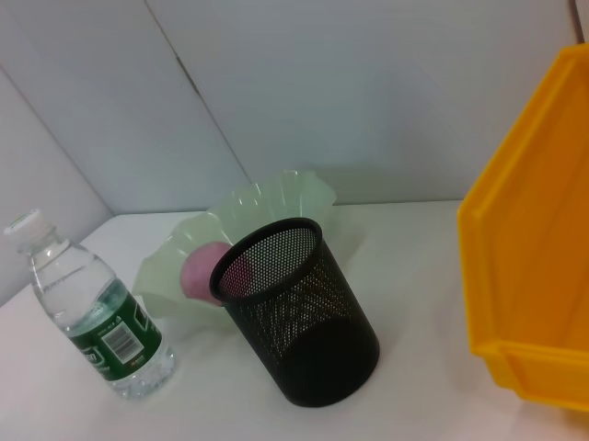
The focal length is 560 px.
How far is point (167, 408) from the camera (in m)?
0.450
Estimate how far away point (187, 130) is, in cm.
68.5
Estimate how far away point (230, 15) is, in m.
0.523
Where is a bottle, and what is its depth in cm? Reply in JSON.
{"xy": [80, 293], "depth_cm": 43.6}
